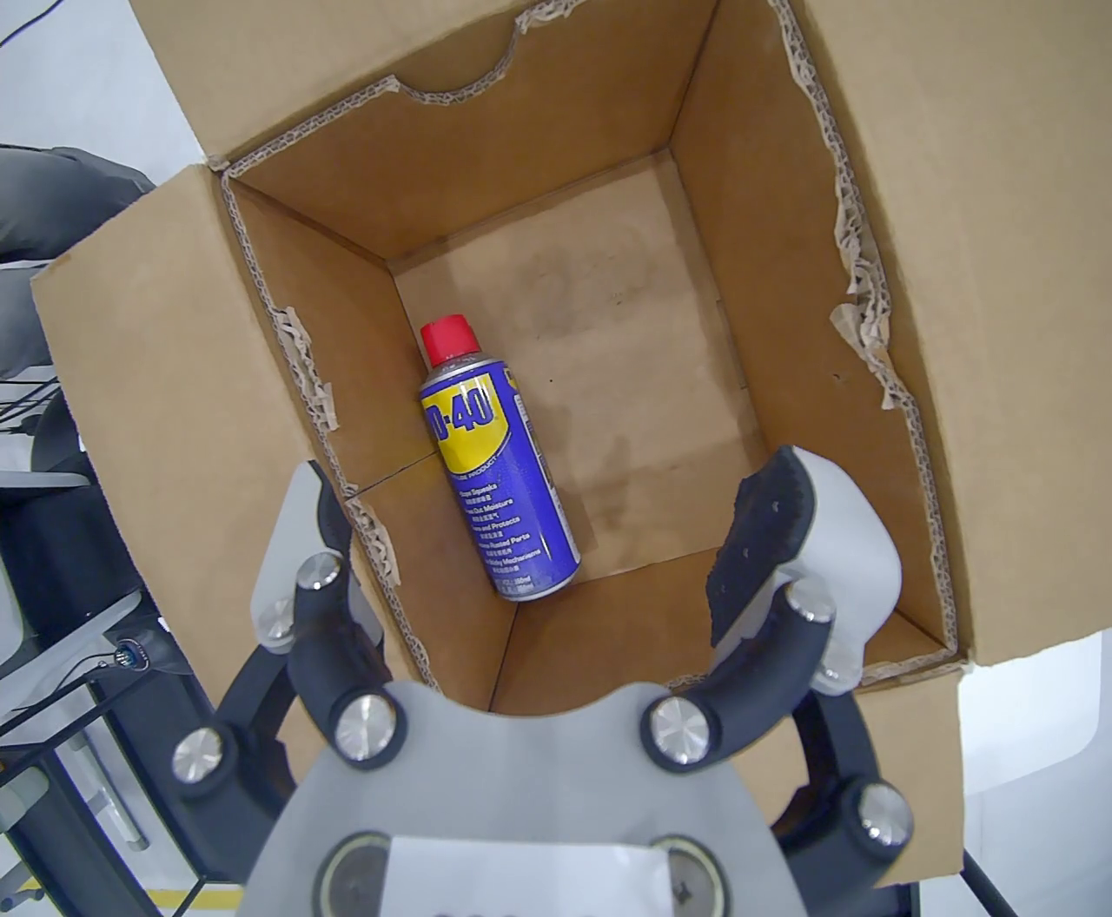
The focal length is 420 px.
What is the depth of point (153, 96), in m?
0.321
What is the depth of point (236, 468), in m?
0.176
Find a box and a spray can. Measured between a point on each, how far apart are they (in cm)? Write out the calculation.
Box: pixel (765, 260), depth ~ 20.9 cm
Spray can: pixel (498, 468), depth ~ 26.1 cm
Difference across the image ~ 18.2 cm
Depth difference = 26.1 - 20.9 = 5.2 cm
Total distance = sqrt(difference across the image**2 + depth difference**2) = sqrt(18.2**2 + 5.2**2) = 18.9 cm
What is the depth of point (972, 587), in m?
0.148
